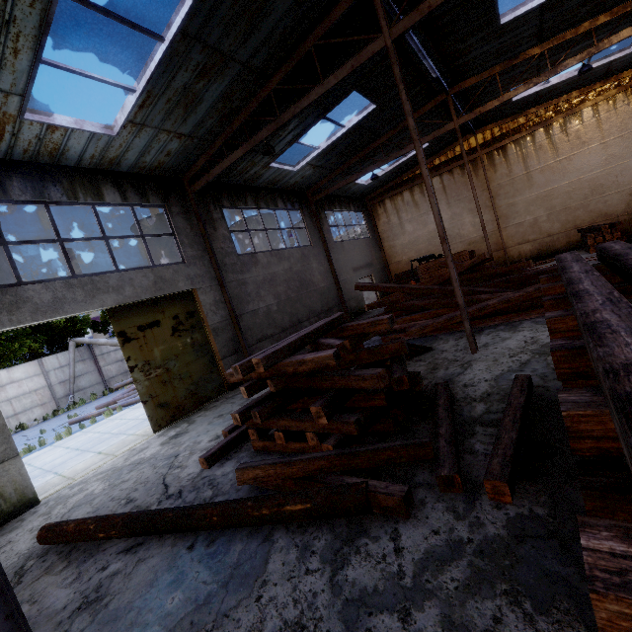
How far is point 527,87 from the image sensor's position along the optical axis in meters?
11.8

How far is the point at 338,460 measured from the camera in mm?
4238

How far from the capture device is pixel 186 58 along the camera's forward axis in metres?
7.04

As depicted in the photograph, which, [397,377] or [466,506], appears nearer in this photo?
[466,506]

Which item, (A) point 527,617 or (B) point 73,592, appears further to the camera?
(B) point 73,592

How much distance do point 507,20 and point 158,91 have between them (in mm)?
10343

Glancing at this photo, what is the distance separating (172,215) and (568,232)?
2119cm

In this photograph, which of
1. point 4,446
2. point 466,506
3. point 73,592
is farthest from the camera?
point 4,446

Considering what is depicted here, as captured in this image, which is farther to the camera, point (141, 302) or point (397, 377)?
point (141, 302)

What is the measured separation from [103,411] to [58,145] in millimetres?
12032

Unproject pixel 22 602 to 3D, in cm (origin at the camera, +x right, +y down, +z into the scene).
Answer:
(-377, 368, 405)

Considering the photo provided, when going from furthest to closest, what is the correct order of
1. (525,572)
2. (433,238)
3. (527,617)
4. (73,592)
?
(433,238) > (73,592) > (525,572) > (527,617)

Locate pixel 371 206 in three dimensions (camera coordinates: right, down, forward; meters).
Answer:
(4.31, -8.44, 24.44)

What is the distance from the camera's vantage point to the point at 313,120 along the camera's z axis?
11.4 m

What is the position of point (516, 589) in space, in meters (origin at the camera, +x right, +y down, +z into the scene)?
(1.56, 2.11, 2.45)

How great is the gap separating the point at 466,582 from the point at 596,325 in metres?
2.34

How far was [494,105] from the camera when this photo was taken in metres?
12.5

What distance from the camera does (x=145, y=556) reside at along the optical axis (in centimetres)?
417

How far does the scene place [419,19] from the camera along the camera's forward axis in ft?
21.3

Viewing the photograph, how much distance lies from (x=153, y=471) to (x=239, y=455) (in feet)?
6.96

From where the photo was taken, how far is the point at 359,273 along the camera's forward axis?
69.7 ft

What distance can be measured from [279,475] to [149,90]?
8814 millimetres

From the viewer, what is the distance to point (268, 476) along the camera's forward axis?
4.27 metres
